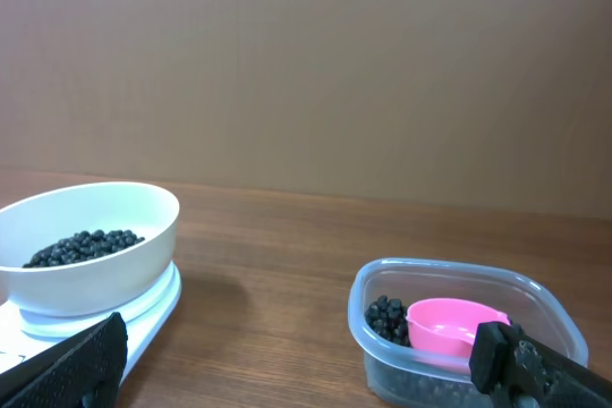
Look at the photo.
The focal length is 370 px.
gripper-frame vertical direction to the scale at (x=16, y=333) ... down
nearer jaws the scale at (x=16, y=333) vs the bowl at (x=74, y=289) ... the bowl
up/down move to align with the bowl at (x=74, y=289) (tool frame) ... 10.2cm down
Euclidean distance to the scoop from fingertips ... 24.9cm
